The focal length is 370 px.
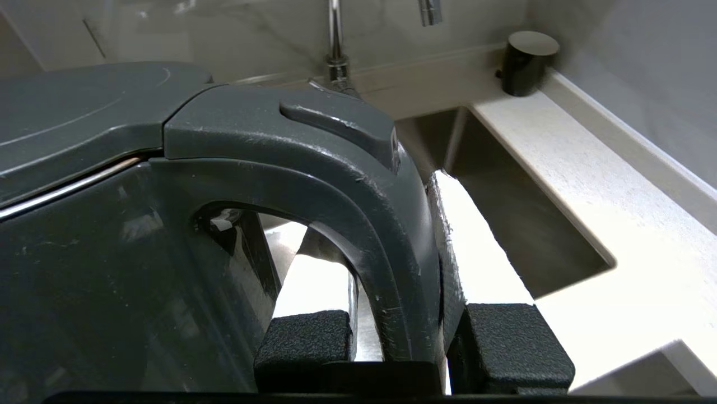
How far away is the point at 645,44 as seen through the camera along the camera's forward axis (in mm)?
538

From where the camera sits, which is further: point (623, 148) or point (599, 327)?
point (623, 148)

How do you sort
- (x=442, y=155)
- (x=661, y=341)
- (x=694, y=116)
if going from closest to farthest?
1. (x=661, y=341)
2. (x=694, y=116)
3. (x=442, y=155)

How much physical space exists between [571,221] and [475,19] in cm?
42.1

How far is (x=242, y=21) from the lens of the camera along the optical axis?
1.796 ft

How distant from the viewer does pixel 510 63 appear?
0.680m

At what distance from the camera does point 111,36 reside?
499mm

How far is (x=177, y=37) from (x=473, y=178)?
57.5 cm

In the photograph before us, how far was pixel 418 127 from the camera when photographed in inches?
27.67

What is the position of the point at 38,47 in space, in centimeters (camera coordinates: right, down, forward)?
(-42.3, -20.5, 47.8)

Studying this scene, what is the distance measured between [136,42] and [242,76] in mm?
157

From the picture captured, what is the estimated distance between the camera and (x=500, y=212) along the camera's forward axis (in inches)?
27.06

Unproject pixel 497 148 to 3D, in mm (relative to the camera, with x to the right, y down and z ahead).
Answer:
(250, -101, 658)

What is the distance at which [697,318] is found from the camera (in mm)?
434

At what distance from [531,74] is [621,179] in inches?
9.57

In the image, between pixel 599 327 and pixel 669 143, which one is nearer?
pixel 599 327

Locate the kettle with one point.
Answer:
[100, 247]

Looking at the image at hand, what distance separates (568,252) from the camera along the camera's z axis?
21.90 inches
